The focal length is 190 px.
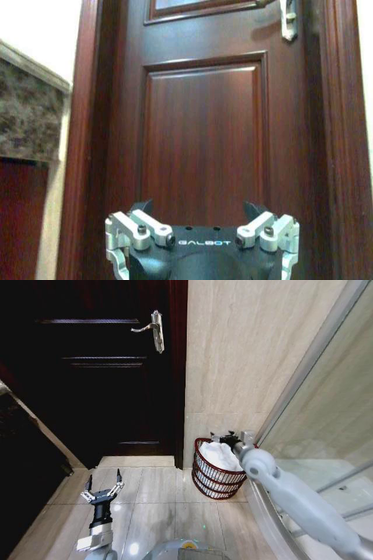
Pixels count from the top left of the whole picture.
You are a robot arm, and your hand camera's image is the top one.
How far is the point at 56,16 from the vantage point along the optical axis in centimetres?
68.4

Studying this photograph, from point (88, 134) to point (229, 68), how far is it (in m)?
0.51

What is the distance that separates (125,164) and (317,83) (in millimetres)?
645

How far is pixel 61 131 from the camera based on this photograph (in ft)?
2.11

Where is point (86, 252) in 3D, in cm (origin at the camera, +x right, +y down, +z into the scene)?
(-33.8, 27.0, 61.9)

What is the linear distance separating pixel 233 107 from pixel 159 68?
298mm

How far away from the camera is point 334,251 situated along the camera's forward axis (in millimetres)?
444

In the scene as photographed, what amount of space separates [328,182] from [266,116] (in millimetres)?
221

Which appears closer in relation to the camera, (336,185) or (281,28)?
(336,185)

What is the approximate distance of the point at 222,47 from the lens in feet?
2.20

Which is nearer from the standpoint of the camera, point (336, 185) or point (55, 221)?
point (336, 185)

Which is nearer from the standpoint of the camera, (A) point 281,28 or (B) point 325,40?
(B) point 325,40

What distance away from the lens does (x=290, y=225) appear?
0.15m

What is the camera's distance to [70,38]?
2.267 feet

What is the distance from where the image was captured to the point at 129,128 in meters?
0.72

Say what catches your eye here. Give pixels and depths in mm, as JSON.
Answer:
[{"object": "door", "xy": [203, 141], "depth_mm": 651}]

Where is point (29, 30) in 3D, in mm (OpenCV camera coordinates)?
(-503, -266, 596)

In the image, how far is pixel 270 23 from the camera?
0.64 m
